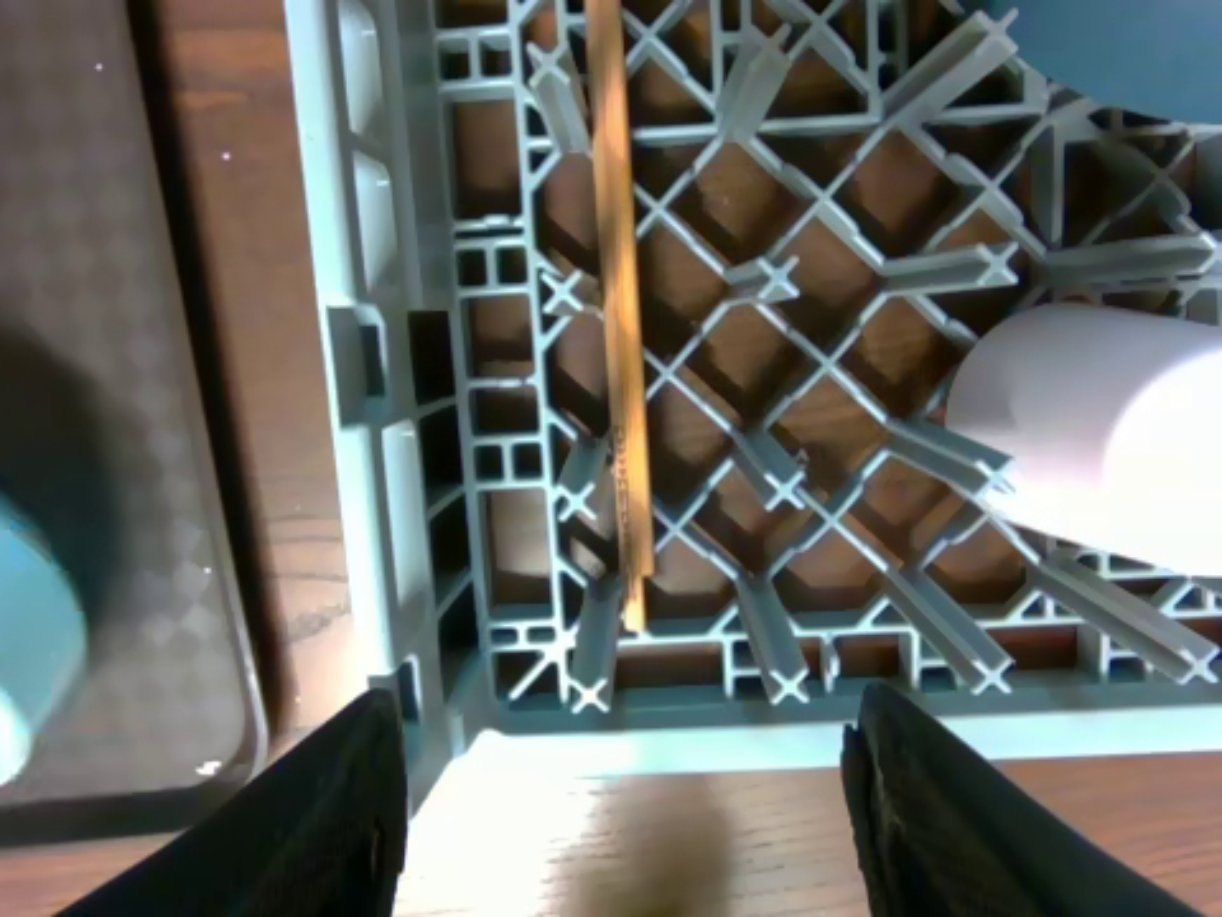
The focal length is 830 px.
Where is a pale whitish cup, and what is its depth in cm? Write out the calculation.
Position in the image: (1172, 424)
Edges: (1122, 552), (1180, 323)
Size in pixels = sqrt((1180 - 1122)**2 + (552 - 323)**2) = 236 px
Physical size ~ 5.8 cm
Distance = focal length * physical size / size in pixels = 830 * 5.8 / 236 = 20.4 cm
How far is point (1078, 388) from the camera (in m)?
0.208
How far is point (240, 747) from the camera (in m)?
0.326
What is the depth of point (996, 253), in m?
0.205
